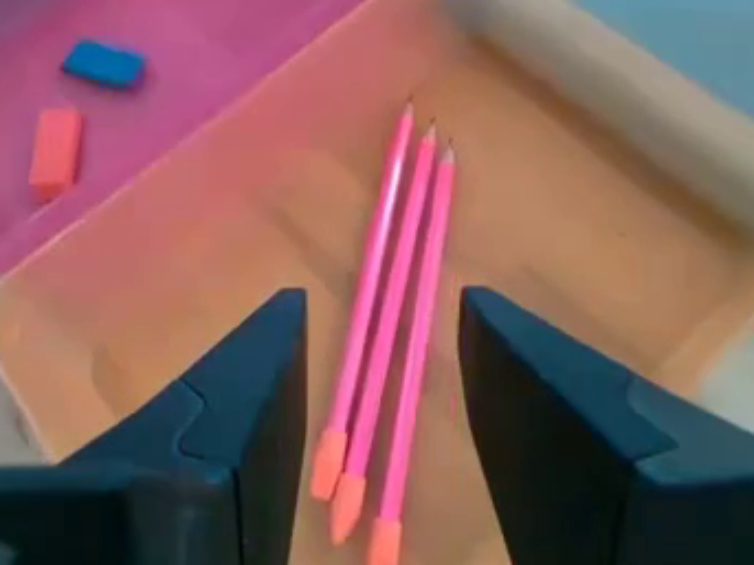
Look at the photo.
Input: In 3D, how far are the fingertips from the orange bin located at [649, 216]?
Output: 23.8 centimetres
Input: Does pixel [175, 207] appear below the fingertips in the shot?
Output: no
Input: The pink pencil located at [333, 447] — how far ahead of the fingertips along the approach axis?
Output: 13.0 centimetres
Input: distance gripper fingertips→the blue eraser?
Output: 31.8 centimetres
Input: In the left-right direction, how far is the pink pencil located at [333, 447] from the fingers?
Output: 0.7 centimetres left
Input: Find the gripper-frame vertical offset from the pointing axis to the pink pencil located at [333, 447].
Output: 13.4 centimetres down
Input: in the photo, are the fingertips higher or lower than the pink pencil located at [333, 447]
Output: higher
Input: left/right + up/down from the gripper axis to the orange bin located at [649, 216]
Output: 13.0 centimetres right and 6.1 centimetres down
